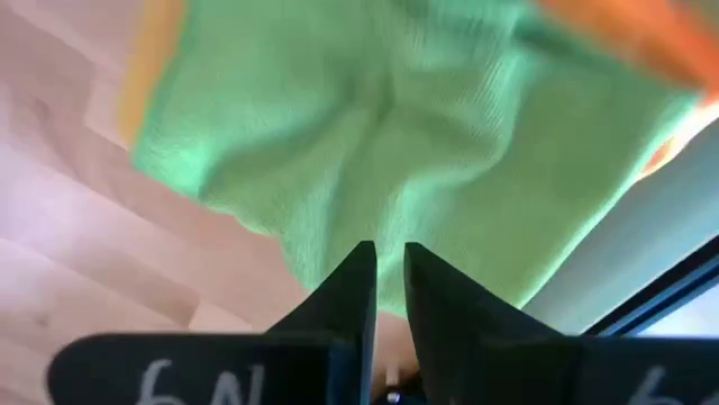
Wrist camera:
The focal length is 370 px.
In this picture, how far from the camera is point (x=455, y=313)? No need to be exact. 7 cm.
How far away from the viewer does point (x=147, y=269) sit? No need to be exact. 30 cm.
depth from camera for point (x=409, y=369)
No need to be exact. 32 cm.
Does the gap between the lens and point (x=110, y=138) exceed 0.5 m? No.
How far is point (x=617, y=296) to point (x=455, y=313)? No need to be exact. 19 cm.
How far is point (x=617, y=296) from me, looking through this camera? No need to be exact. 20 cm.
